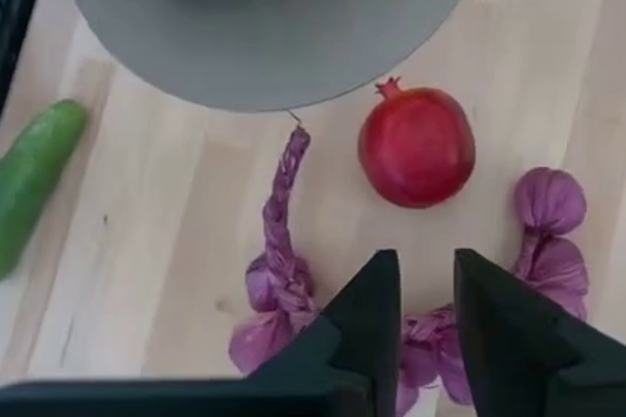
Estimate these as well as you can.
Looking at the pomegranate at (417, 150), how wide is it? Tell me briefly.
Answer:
The estimated width of the pomegranate at (417, 150) is 0.078 meters.
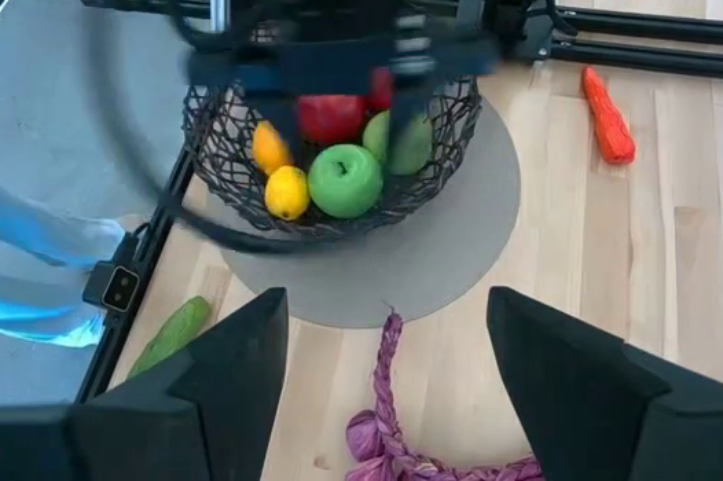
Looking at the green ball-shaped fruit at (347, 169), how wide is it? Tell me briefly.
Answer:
The estimated width of the green ball-shaped fruit at (347, 169) is 0.079 meters.
